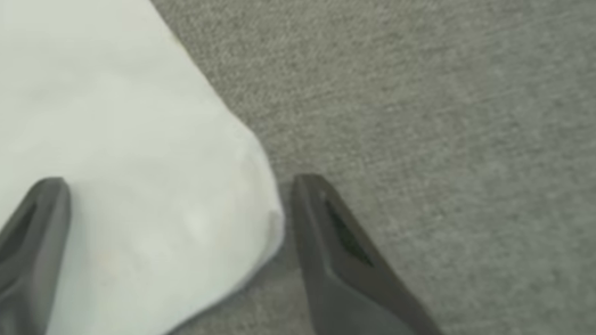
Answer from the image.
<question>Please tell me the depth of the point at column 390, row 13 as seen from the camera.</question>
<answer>around 115 mm</answer>
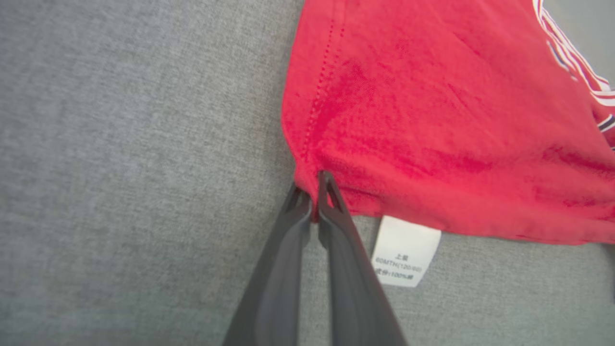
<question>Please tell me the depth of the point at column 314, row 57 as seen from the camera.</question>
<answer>around 104 mm</answer>
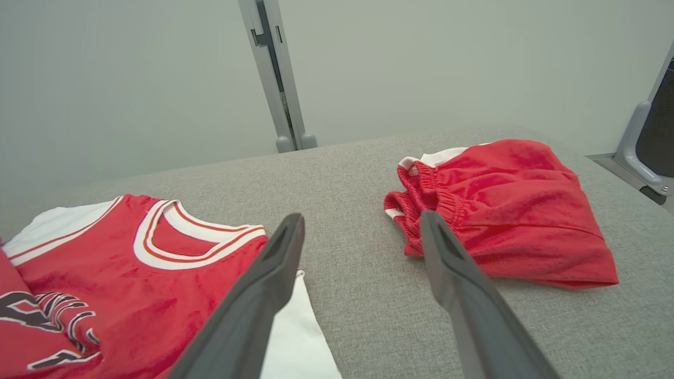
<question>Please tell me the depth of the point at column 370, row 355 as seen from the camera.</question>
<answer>around 199 mm</answer>
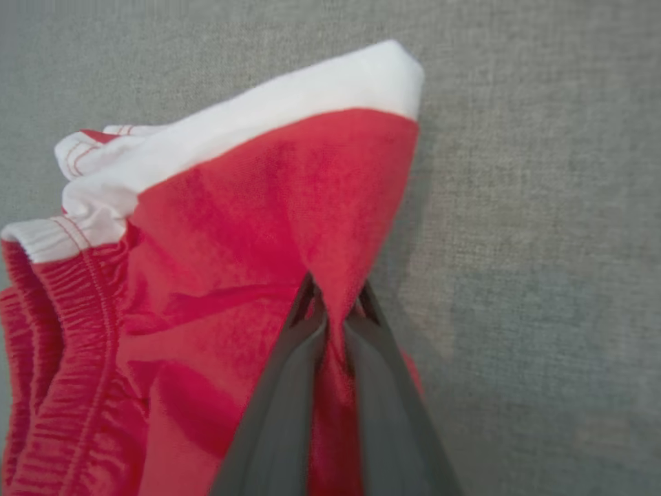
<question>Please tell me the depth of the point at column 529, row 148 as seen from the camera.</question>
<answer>around 102 mm</answer>
